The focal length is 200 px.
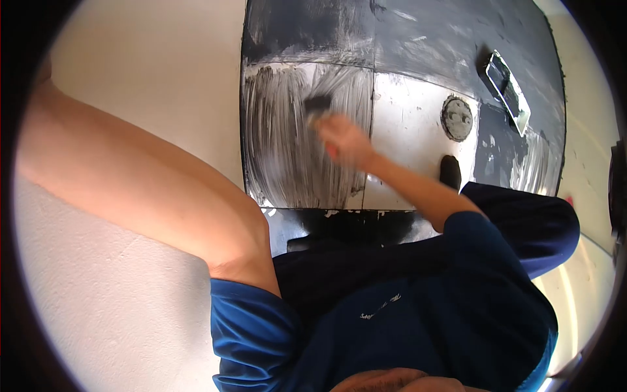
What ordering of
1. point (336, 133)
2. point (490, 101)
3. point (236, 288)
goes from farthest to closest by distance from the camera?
point (490, 101) > point (336, 133) > point (236, 288)

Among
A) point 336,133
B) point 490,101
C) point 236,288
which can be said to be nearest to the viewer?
point 236,288

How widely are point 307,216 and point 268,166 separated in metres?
0.18

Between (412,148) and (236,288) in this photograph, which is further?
(412,148)

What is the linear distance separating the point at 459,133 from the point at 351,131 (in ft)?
1.36

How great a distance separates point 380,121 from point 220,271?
1.620 feet

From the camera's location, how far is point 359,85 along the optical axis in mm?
458

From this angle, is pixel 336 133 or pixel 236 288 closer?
pixel 236 288

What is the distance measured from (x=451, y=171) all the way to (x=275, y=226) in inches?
22.86

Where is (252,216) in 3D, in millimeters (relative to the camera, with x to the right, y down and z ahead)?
(-62, 22, 174)

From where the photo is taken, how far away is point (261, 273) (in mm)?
183

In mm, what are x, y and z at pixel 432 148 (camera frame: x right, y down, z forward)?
(334, -132, 522)

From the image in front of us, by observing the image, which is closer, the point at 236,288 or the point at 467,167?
the point at 236,288

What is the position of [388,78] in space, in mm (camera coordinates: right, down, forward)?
(184, -306, 454)

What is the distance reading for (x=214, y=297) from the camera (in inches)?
5.96

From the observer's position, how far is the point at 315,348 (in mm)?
173

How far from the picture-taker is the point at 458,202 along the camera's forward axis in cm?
27.4

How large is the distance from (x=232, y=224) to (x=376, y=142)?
1.488 ft

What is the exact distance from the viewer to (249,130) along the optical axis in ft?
1.58

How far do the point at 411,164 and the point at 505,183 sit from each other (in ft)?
1.74

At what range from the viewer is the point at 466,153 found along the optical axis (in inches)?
21.13

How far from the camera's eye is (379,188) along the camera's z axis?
567 millimetres

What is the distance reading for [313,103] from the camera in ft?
1.54
